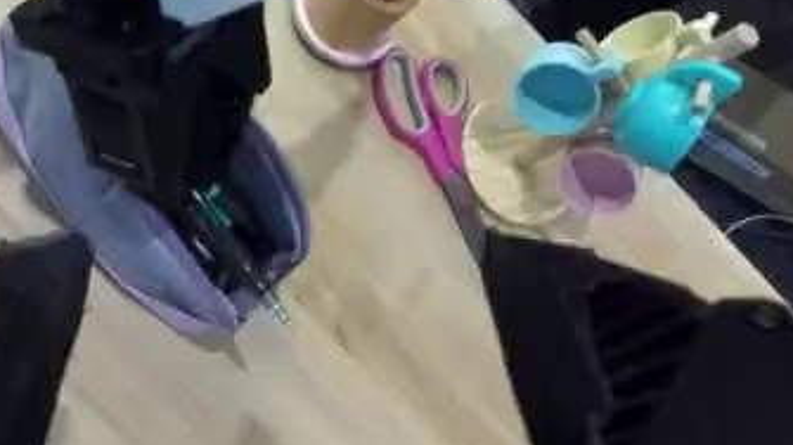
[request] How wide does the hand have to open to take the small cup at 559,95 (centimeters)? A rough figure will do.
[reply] 5
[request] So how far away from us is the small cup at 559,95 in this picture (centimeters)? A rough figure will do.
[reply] 56
